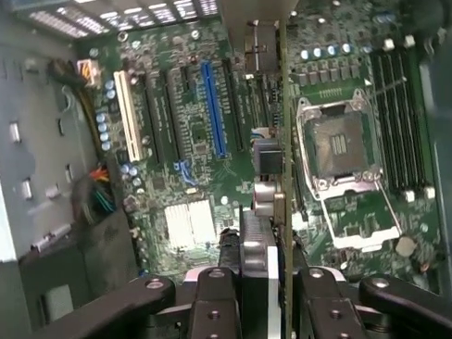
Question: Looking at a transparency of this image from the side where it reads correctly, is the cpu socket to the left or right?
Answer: Right

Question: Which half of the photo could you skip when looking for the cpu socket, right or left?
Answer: Left

